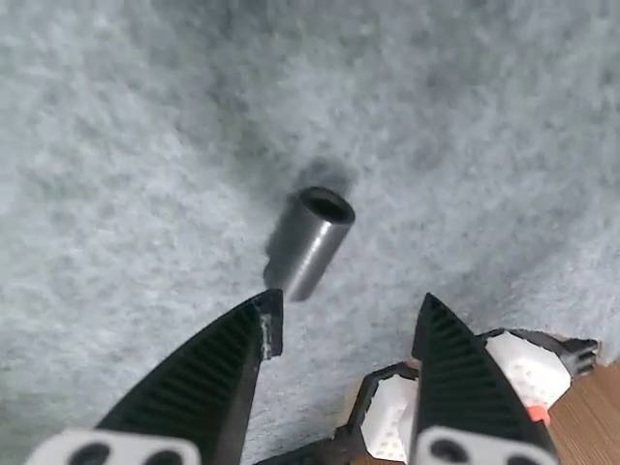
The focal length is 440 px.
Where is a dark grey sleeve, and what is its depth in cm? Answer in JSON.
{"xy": [311, 243], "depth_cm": 12.8}
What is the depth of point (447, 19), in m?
0.11
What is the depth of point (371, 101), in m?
0.12
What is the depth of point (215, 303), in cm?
15.8
